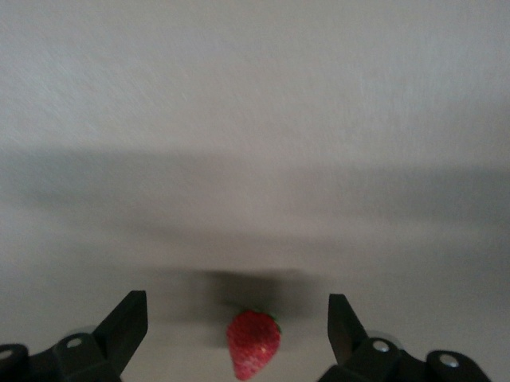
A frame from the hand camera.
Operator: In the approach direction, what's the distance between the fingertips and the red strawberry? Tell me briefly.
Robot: Something like 0.3 inches.
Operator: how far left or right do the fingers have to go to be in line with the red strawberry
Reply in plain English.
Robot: 0.3 inches to the right to line up with the red strawberry.
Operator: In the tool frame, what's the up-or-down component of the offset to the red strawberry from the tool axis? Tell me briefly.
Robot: Estimate: 0.7 inches down.
